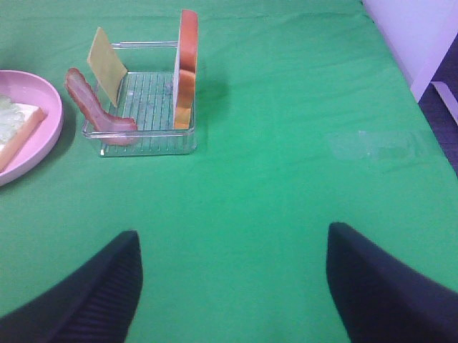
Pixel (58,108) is 2.3 cm above the table.
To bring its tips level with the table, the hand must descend 24.7 cm.
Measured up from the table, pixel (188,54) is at 11.7 cm.
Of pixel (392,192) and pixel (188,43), pixel (392,192) is lower.
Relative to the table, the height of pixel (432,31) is 7.1 cm.
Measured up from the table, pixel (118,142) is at 1.7 cm.
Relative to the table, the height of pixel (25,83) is 1.9 cm.
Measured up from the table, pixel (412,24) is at 5.3 cm.
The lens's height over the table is 36.0 cm.
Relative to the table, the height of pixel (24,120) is 2.2 cm.
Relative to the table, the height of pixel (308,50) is 0.0 cm.
